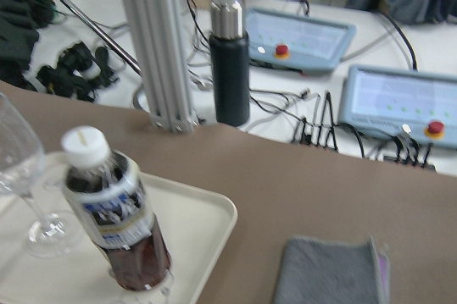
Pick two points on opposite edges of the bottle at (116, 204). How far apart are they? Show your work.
Actual size: about 6.1 cm
Edge pixels: (83, 225), (143, 189)
Size in the image = sqrt((143 - 83)^2 + (225 - 189)^2) = 70 px
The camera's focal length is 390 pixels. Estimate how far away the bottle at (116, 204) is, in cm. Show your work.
Depth = focal length * actual size / size in the image = 390 * 6.1 / 70 = 34.0 cm
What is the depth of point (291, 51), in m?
1.002
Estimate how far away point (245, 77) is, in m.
0.675
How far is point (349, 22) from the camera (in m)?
1.148
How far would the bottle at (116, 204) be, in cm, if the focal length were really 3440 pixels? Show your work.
Depth = focal length * actual size / size in the image = 3440 * 6.1 / 70 = 299.8 cm
